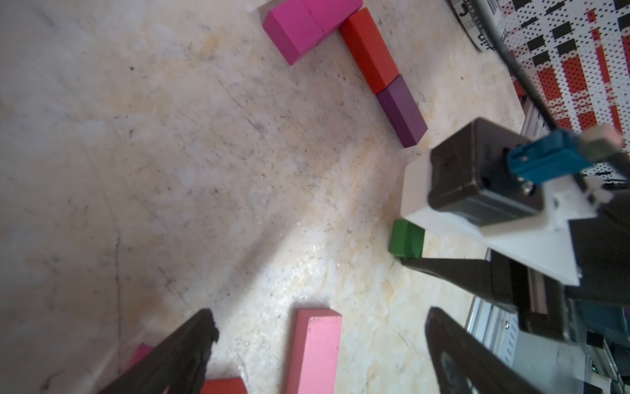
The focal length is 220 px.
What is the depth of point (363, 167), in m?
0.19
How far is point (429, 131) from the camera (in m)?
0.25
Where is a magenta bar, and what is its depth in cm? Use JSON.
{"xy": [306, 24], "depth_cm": 15.3}
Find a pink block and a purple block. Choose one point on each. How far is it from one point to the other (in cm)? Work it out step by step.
Pink block: at (315, 355), depth ≈ 13.9 cm
Purple block: at (402, 113), depth ≈ 20.7 cm
Offset across the image ≈ 18.5 cm
Depth offset = 20.7 - 13.9 = 6.8 cm
Distance = √(offset across the image² + depth offset²) = √(18.5² + 6.8²) = 19.7 cm
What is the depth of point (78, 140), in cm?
10.0
